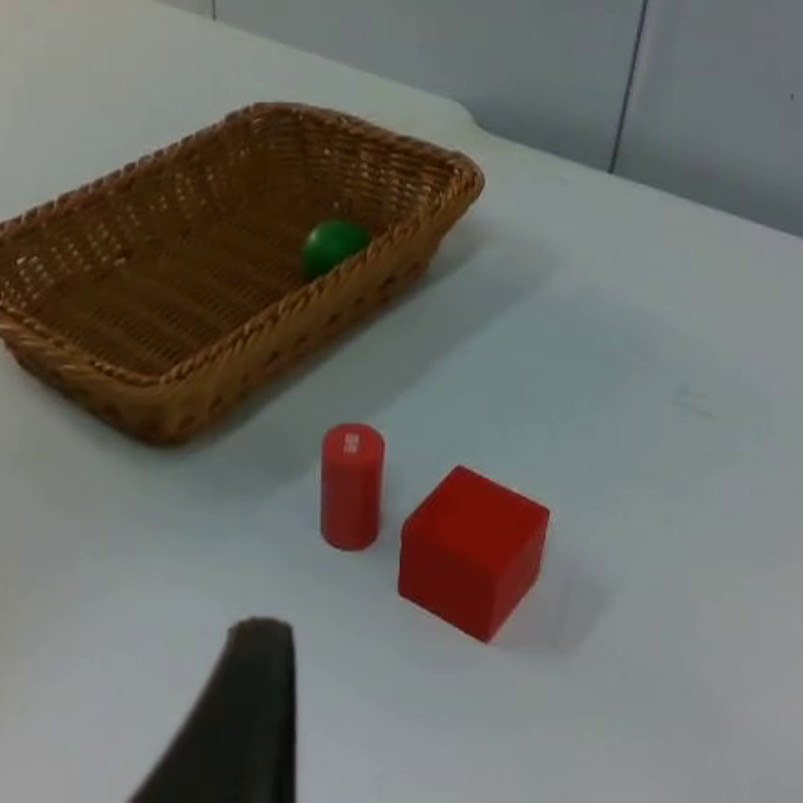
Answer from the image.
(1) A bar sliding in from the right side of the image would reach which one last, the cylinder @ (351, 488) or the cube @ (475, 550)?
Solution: the cylinder
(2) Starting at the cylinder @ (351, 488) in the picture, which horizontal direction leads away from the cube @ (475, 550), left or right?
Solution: left
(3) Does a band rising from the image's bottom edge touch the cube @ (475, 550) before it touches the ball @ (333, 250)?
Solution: yes
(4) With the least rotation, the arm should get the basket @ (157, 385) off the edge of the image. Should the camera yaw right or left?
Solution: right
